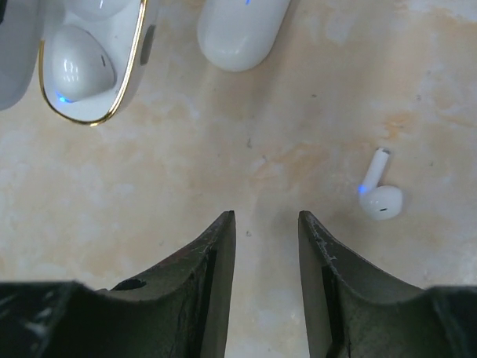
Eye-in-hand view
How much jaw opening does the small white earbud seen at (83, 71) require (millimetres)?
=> 13 millimeters
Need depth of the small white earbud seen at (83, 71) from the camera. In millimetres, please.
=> 86 millimeters
